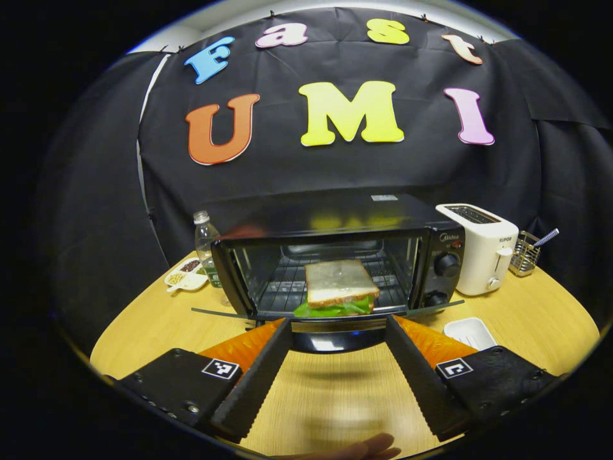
(1) Now determine: the bottle located at (204, 245) or the seed dish located at (185, 278), which is farther from the camera?
Solution: the seed dish
(2) Would the sandwich located at (340, 287) be more than 0.1 m from the camera in this shot? True or false?
Solution: true
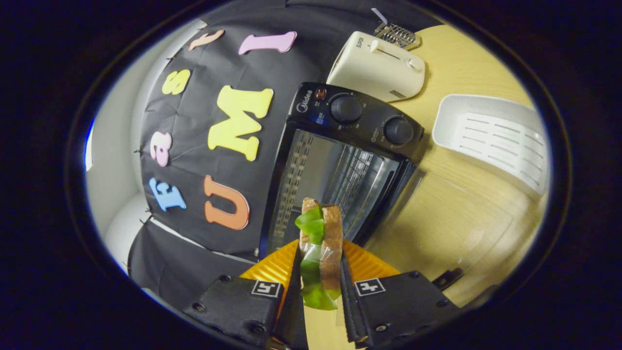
(3) Now determine: the spot at (192, 231) or the sandwich located at (330, 233), which is farther from the camera?
Solution: the spot at (192, 231)
(4) Would the spot at (222, 194) be more than 0.3 m from the camera in this shot? True or false?
Solution: true
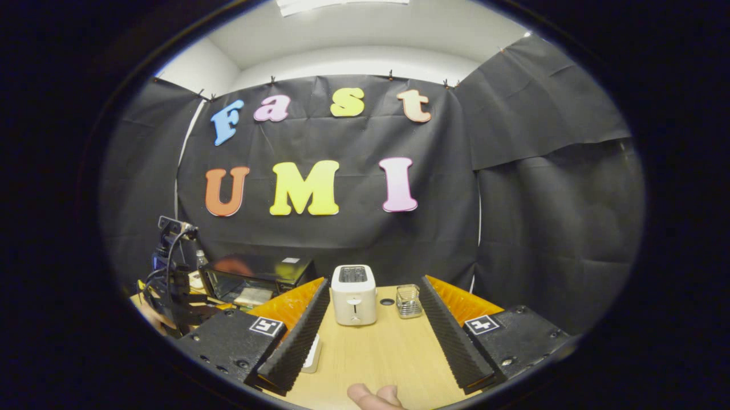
(5) Now determine: the spot at (289, 96) or the toaster located at (353, 293), which is farther from the camera?
Solution: the spot at (289, 96)
(6) Would the spot at (214, 155) be more than 1.5 m from the camera in this shot? True or false?
Solution: false
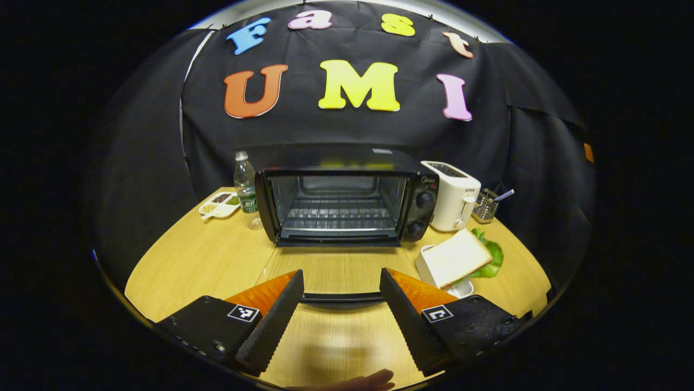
(7) Now determine: the oven located at (341, 203) or the spot at (384, 121), which is farther from the camera?
Solution: the spot at (384, 121)
(8) Would the spot at (431, 138) be more than 1 m from the camera in this shot? True or false?
Solution: false
